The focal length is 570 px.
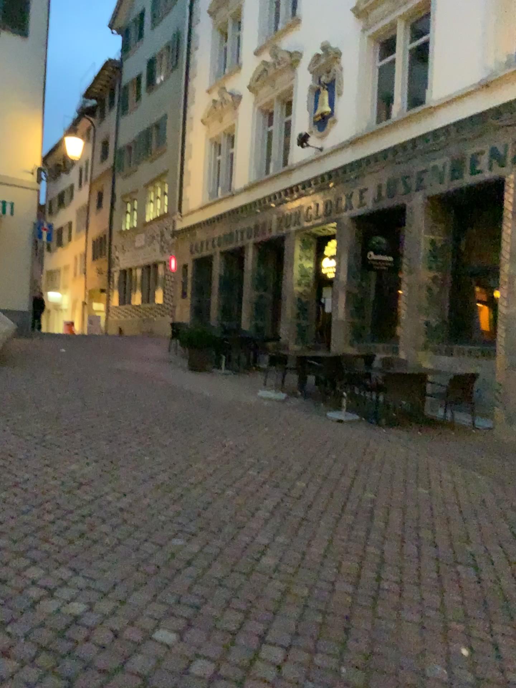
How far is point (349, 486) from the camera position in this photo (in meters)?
4.69

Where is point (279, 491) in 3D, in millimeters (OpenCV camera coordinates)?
(172, 1184, 4324)

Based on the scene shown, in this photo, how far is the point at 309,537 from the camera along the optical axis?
3.50 m

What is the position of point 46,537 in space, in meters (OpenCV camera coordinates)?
(-1.12, 1.07, 3.01)

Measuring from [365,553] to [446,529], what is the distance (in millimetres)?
867

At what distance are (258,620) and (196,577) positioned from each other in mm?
433

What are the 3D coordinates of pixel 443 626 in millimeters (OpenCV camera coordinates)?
(862, 1339, 2623)

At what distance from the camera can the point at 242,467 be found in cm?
479

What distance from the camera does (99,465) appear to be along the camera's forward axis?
428 centimetres

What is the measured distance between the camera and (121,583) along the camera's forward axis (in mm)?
2643

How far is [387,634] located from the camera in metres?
2.51

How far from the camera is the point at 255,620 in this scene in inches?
98.0

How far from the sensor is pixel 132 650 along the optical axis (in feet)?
7.11

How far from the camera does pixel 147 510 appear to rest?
11.7 ft
